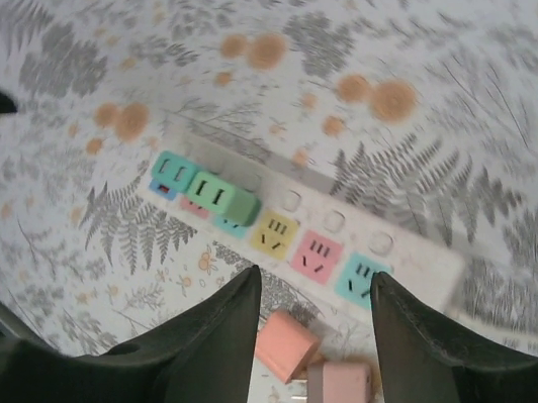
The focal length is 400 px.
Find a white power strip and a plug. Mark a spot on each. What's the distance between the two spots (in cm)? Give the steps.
White power strip: at (330, 244), depth ≈ 31.1 cm
Plug: at (339, 386), depth ≈ 29.2 cm
Difference in the image plane ≈ 10.4 cm
Depth difference = 31.1 - 29.2 = 1.9 cm
Distance = sqrt(difference in the image plane^2 + depth difference^2) = sqrt(10.4^2 + 1.9^2) = 10.6 cm
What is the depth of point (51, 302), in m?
0.433
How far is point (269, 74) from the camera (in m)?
0.398
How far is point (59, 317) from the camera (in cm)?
42.5
